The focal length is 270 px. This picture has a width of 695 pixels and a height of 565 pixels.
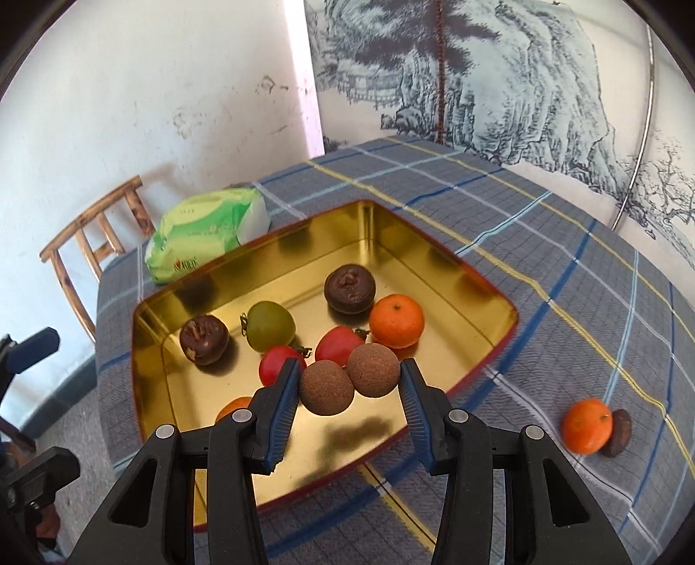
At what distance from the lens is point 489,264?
24.1 centimetres

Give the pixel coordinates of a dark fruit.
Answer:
[619,432]

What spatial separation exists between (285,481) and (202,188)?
0.950 metres

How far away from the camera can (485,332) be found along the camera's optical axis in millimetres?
181

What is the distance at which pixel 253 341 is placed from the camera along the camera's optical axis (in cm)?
17.6

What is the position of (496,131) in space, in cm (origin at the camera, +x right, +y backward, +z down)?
(34.1, -46.2, -37.6)

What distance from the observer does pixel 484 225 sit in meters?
0.288

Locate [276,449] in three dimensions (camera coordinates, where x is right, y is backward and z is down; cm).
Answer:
(-2.2, -7.2, 4.9)

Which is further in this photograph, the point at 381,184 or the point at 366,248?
the point at 381,184

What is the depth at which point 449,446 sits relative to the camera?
6.7 centimetres

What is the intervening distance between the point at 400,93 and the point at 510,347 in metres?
0.699

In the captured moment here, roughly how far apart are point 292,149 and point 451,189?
0.806 meters

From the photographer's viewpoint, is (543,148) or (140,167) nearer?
(543,148)

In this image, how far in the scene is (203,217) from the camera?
229 mm

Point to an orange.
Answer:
(586, 426)

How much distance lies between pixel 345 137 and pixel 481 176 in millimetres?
600

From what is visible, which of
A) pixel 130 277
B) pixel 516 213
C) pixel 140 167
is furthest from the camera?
pixel 140 167

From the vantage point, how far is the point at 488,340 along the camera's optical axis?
182 millimetres

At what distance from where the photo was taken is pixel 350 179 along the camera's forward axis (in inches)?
15.03
